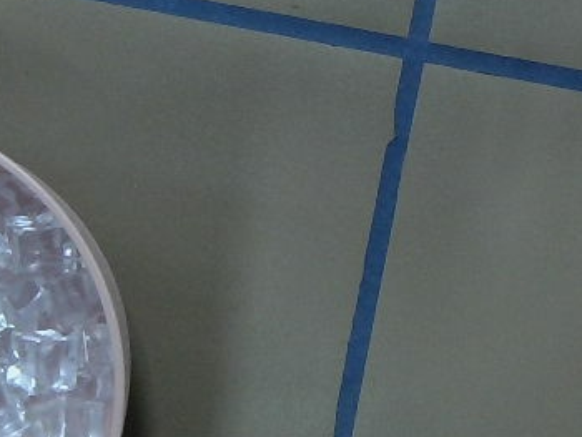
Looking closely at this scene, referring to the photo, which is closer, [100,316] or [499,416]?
[100,316]

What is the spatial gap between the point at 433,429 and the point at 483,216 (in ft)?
0.349

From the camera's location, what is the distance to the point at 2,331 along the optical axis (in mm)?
325

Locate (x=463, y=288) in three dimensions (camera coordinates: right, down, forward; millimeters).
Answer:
(84, 34, 370)

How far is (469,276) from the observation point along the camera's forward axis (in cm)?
36.9

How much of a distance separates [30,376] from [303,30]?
19.7 centimetres

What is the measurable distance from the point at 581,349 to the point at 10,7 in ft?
1.055

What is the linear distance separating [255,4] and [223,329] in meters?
0.158

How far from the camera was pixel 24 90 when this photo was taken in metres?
0.377

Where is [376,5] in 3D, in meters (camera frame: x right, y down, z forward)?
(0.041, -0.103, 0.366)

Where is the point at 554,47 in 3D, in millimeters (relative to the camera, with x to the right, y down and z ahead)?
(127, -83, 362)

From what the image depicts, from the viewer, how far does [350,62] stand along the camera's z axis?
1.207 feet

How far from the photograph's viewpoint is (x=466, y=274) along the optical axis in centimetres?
36.9

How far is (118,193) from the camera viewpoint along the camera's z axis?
37.6 cm

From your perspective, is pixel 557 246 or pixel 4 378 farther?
pixel 557 246

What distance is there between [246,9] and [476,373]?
0.684 ft

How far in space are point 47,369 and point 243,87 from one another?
155 millimetres

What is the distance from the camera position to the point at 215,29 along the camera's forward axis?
37.1 centimetres

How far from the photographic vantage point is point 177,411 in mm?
379

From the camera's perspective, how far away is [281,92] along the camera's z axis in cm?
37.0
